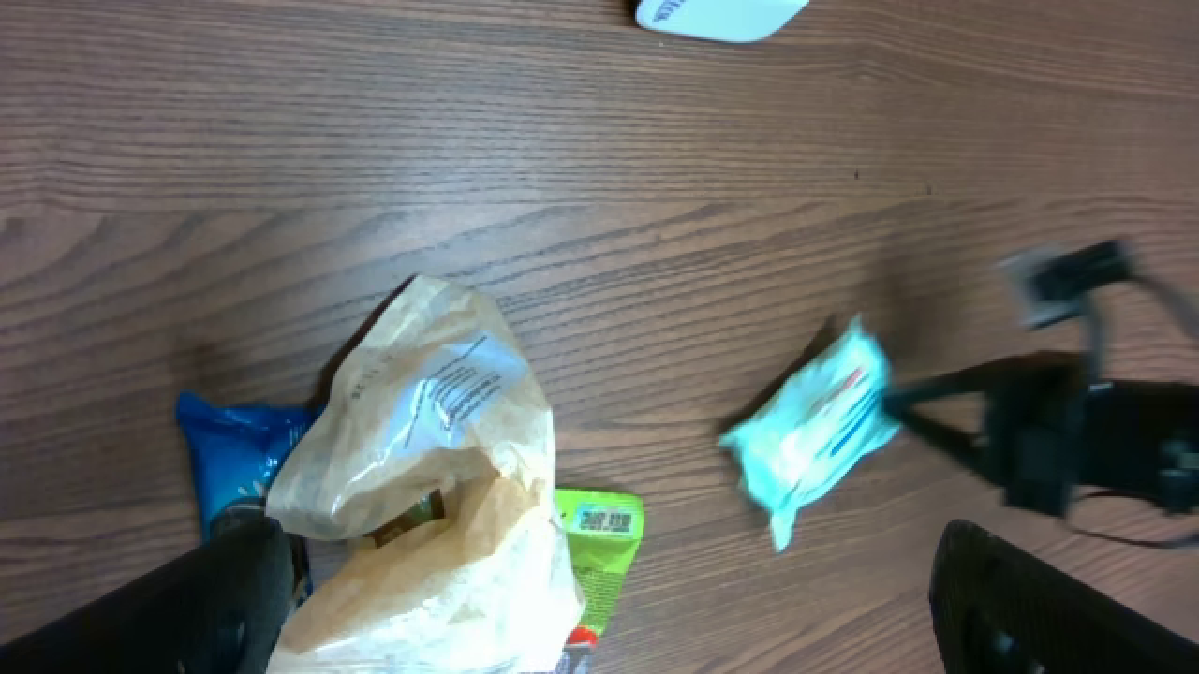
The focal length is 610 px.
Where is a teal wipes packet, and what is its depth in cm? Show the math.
Position in the image: (821, 424)
Endpoints: (751, 495), (888, 371)
Size in the image = √((888 − 751)² + (495 − 371)²) = 185 px
Real size ≈ 11.9 cm
Distance from the camera = focal length × real size ÷ size in the image = 610 × 11.9 ÷ 185 = 39.2 cm
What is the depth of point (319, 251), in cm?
28.2
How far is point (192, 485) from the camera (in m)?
0.27
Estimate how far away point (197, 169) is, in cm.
26.1
